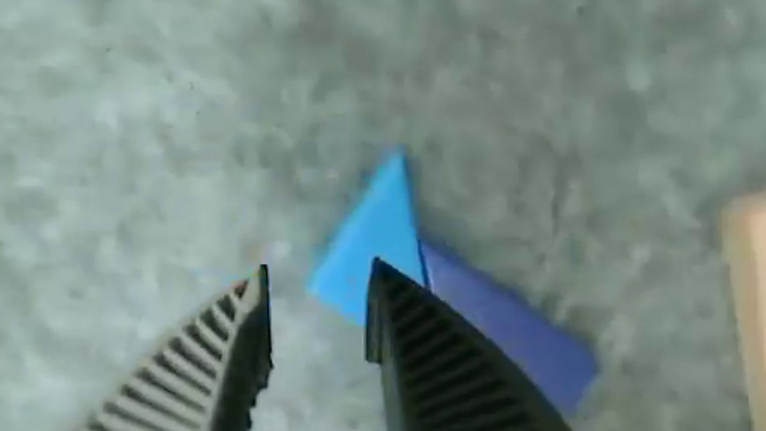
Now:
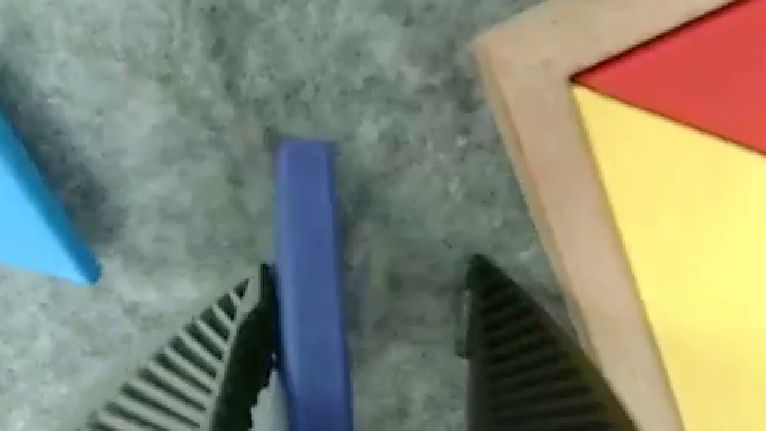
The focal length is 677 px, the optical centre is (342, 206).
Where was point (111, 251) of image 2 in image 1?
hidden
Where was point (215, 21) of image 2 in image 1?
[557, 167]
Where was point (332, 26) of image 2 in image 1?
[634, 181]
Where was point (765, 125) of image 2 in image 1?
out of view
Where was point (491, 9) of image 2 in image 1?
[740, 186]
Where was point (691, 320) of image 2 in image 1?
out of view
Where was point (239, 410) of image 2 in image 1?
on the gripper
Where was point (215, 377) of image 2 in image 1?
on the gripper
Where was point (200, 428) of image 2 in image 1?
on the gripper
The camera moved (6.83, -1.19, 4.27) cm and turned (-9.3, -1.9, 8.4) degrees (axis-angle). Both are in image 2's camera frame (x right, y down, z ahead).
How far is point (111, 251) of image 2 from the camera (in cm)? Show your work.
Match in image 1: hidden, so can't triangulate
Depth ≈ 11.4 cm
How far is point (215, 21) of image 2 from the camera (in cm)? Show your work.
Match in image 1: (557, 167)
Lens distortion: small
Without the rotation = (557, 167) rotated by (9.3, 1.9, -8.4) degrees = (572, 20)
Disparity in x = 572 − 215 = 357 px
Pixels from centre = 572 − 342 = 230 px
Depth = (focal length × move right − pixels from centre × move ahead) / disparity = (677 × 6.83 − 230 × 4.27) / 357 = (4623.91 − 982.1) / 357 = 3641.81 / 357 = 10.2 cm
